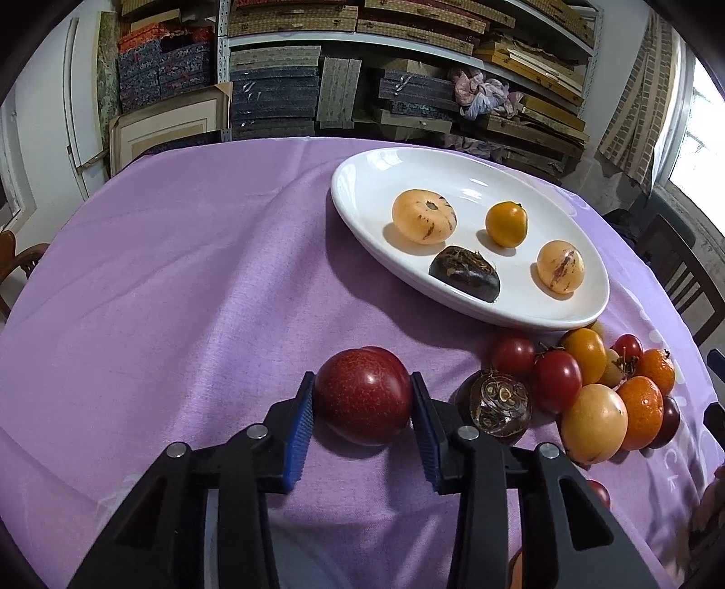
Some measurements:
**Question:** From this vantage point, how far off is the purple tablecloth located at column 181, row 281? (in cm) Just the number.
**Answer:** 16.2

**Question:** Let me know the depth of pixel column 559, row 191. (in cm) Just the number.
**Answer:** 42.1

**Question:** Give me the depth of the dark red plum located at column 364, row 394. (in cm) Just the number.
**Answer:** 9.4

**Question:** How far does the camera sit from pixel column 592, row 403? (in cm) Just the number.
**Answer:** 10.2

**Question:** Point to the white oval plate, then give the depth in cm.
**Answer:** column 363, row 181, 22.9 cm

